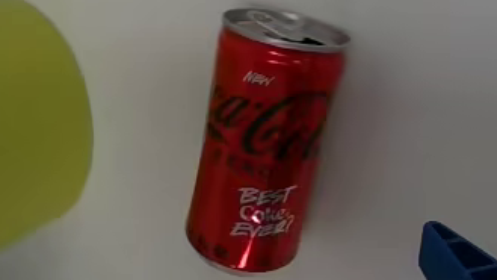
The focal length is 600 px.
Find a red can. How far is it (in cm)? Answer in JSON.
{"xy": [272, 94], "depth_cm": 22.0}
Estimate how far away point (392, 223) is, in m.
0.252
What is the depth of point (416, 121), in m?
0.239
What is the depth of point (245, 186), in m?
0.233
